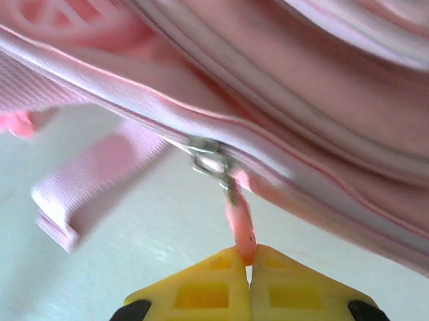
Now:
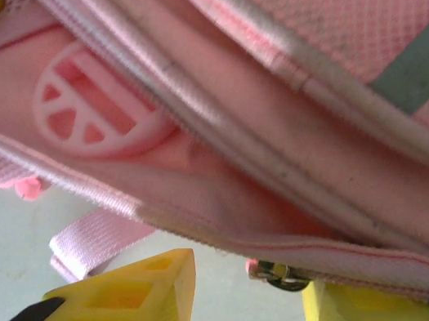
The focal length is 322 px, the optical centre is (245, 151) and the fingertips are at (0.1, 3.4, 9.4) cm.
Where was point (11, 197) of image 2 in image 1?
[6, 138]
